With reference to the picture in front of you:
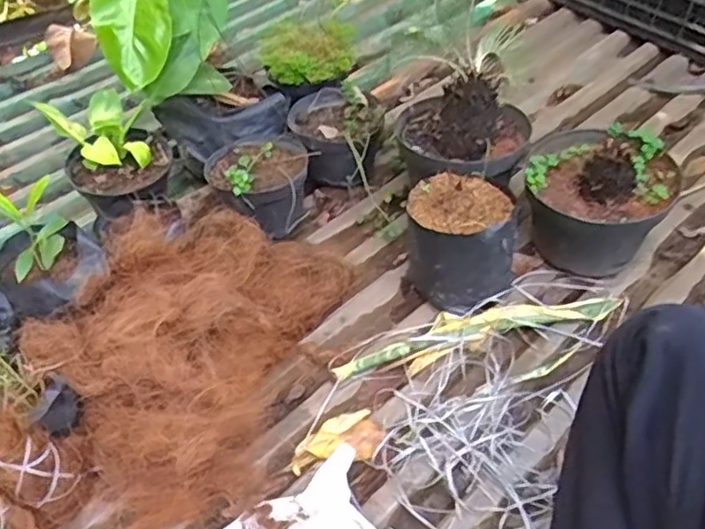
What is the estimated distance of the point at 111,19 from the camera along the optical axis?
3.301 ft

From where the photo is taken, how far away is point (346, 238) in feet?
3.777

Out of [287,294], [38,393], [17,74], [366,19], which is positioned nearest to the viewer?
[38,393]

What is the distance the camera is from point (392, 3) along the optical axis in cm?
176.9

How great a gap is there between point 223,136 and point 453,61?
423 mm

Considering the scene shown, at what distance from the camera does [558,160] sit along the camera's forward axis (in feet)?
3.387

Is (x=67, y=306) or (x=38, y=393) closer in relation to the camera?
(x=38, y=393)

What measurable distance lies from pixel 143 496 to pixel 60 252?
38.2 cm

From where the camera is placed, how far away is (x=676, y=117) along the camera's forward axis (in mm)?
1352

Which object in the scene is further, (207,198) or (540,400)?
(207,198)

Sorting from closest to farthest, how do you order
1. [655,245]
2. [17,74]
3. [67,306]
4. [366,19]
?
[67,306] → [655,245] → [17,74] → [366,19]

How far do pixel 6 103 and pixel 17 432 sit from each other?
102.1 centimetres

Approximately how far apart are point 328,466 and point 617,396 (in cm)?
34.8

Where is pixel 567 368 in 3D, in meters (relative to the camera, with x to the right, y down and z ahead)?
(0.298, 0.145, 0.939)

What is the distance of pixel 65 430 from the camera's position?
81.3 cm

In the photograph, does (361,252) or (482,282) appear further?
(361,252)

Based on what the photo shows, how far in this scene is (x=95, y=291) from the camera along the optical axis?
90.4 centimetres

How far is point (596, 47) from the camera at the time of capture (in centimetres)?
159.5

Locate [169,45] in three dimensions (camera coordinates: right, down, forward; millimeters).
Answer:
(-279, -332, 1006)

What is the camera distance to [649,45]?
1.557 metres

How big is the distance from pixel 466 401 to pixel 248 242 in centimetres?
39.7

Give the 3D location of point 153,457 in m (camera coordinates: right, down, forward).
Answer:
(-0.248, 0.240, 0.804)

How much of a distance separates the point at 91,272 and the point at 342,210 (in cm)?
45.8
